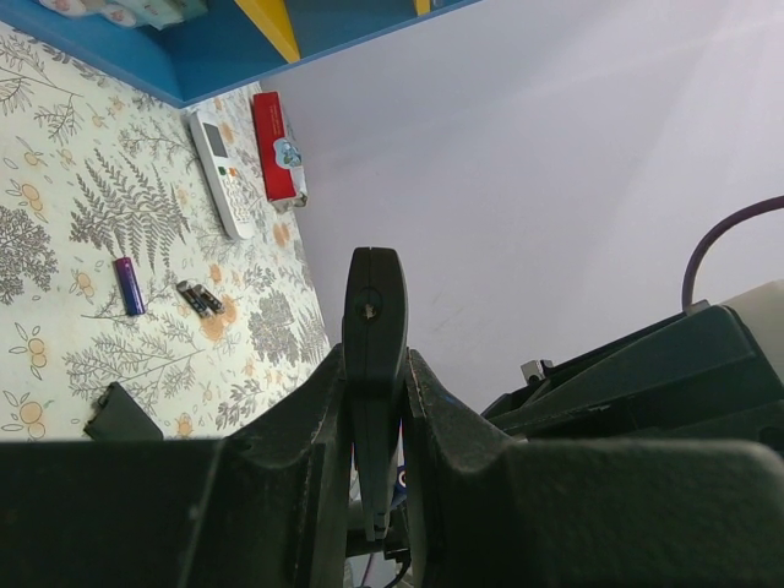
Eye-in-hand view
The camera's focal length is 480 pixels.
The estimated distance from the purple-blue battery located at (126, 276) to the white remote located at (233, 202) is 208 mm.
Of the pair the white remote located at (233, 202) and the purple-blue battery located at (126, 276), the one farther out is the white remote.
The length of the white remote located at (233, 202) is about 142 mm.
